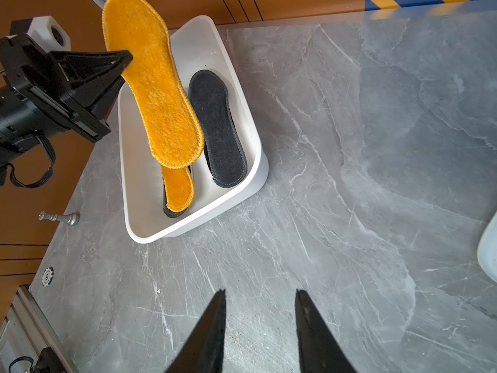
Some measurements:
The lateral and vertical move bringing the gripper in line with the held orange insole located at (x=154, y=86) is 12.9 centimeters to the left and 7.0 centimeters up.
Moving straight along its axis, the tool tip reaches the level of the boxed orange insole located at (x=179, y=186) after 25.6 centimeters.
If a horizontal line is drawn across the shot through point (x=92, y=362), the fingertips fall above it.
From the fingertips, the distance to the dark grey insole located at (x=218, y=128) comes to 31.8 centimeters.
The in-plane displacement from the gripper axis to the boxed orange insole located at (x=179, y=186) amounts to 14.0 centimeters to the left and 8.0 centimeters down.
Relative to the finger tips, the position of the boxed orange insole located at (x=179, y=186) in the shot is higher.
